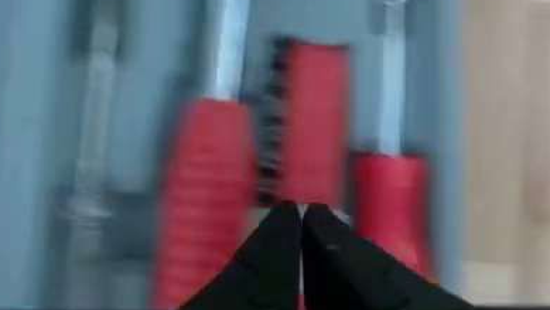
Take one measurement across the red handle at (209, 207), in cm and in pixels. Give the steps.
Physical span ≈ 2.3 cm
Opposite edges: (162, 199), (247, 215)
Apparent span = sqrt((247 - 162)^2 + (215 - 199)^2) = 86 px
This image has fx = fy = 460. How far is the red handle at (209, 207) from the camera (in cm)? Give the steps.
Depth = focal length * physical span / apparent span = 460 * 2.3 / 86 = 12.3 cm
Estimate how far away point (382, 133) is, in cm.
14.6
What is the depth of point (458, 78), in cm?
16.7
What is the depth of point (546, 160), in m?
0.174
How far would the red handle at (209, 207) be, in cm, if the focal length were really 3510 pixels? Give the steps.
Depth = focal length * physical span / apparent span = 3510 * 2.3 / 86 = 93.9 cm
